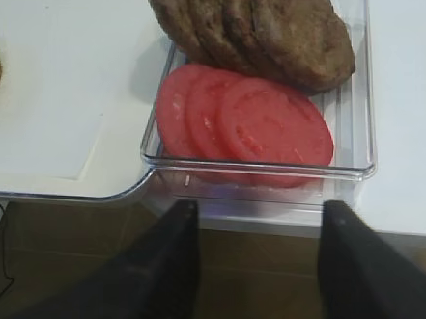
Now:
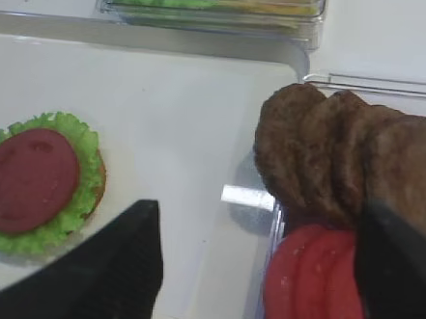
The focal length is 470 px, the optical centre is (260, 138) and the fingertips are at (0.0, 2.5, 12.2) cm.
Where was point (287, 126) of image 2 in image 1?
out of view
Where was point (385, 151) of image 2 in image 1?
out of view
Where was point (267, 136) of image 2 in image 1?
out of view
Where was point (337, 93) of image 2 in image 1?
out of view
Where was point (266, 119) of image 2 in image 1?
out of view
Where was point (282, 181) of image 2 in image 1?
[173, 12]
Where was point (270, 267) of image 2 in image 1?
[162, 90]
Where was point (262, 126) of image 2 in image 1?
out of view
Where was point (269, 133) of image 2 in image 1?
out of view
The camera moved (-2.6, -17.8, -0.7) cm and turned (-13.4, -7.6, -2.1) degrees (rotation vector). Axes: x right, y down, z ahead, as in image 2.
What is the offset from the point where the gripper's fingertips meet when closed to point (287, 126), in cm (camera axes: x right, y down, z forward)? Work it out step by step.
Match in image 1: out of view, so can't triangulate
Depth ≈ 30.0 cm
Right of the camera = (x − centre x) × depth ÷ focal length = (287 − 260) × 30.0 ÷ 470 = 1.7 cm
Down from the camera = (y − centre y) × depth ÷ focal length = (126 − 138) × 30.0 ÷ 470 = -0.8 cm
Offset = (right, down, depth) − fingertips = (1.7, -0.8, 30.0) − (0.0, 2.5, 12.2) = (1.7, -3.3, 17.8) cm
Would the fingertips close on that exact spot? no
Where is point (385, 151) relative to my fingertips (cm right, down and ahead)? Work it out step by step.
Match in image 1: out of view, so can't triangulate
Depth ≈ 29.1 cm
Right of the camera = (x − centre x) × depth ÷ focal length = (385 − 260) × 29.1 ÷ 470 = 7.7 cm
Down from the camera = (y − centre y) × depth ÷ focal length = (151 − 138) × 29.1 ÷ 470 = 0.8 cm
Offset = (right, down, depth) − fingertips = (7.7, 0.8, 29.1) − (0.0, 2.5, 12.2) = (7.7, -1.7, 16.9) cm
Would the fingertips close on that exact spot? no
